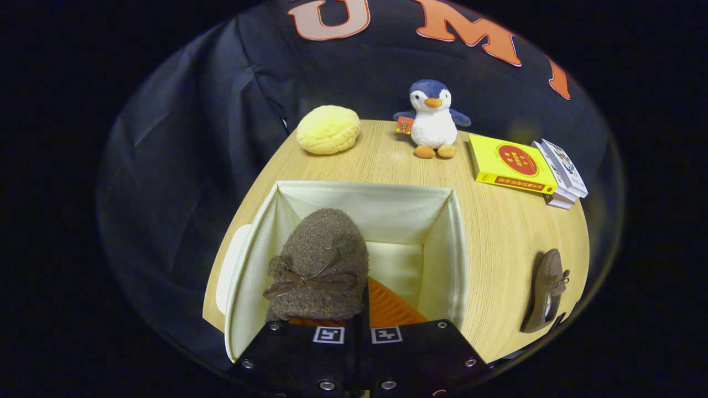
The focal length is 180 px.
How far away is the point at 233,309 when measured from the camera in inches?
4.39

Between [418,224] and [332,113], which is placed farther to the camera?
[332,113]

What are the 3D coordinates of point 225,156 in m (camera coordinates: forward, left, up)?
(0.674, 0.646, 0.279)

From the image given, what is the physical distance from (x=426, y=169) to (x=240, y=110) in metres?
0.799

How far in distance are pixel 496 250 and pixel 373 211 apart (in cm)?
27.6

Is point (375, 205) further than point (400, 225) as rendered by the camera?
No

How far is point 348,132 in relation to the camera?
39.9 cm

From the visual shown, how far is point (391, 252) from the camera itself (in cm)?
28.1

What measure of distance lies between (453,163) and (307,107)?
2.336 feet

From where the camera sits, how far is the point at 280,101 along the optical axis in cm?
66.0

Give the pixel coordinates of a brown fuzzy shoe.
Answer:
(319, 265)

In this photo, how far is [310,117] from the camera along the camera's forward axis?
1.255 feet

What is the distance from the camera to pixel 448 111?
341 mm

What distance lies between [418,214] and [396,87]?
1.908ft

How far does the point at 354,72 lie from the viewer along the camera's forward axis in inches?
19.19

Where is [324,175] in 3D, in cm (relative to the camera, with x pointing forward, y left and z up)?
(43.2, 8.6, 8.7)

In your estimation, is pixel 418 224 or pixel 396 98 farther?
pixel 396 98

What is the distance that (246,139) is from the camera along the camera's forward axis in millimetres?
688
